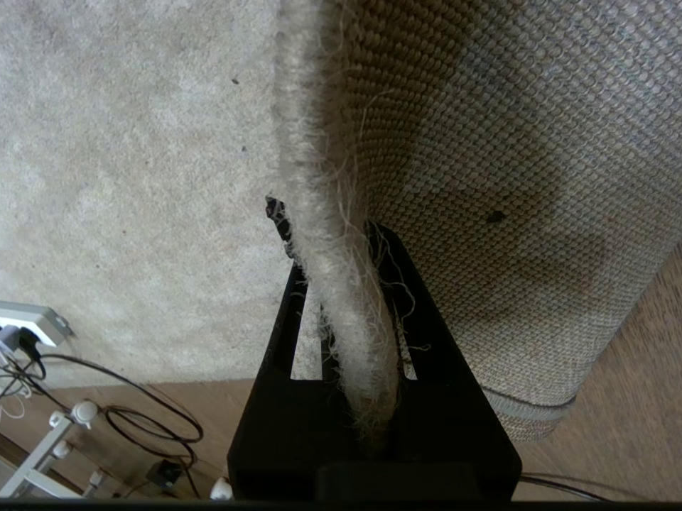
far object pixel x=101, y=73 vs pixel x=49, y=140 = pixel x=49, y=140
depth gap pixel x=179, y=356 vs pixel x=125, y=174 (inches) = 8
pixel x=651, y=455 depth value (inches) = 15
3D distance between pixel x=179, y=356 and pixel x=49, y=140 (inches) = 12
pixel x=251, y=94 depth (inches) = 11
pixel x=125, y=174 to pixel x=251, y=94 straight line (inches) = 6
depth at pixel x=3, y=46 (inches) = 13
